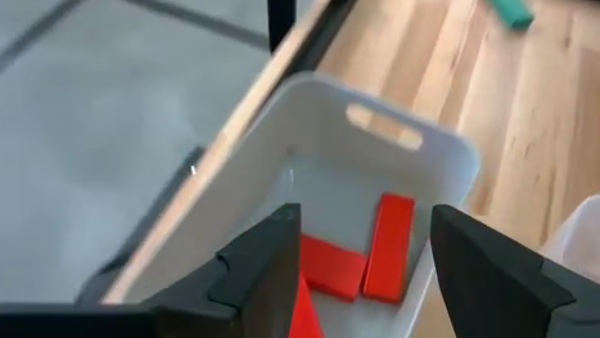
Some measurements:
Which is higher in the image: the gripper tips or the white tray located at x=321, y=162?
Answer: The white tray located at x=321, y=162.
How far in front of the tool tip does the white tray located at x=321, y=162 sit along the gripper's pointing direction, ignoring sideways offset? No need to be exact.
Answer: 215 mm.
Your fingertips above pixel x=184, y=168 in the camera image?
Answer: No.
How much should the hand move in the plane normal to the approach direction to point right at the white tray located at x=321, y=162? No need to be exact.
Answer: Left: 22 mm and down: 66 mm.
